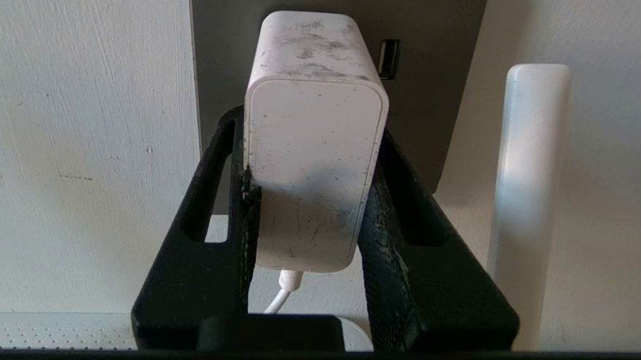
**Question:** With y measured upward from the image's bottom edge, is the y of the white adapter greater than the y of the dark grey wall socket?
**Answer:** no

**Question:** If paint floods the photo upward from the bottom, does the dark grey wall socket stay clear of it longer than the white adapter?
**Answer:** yes

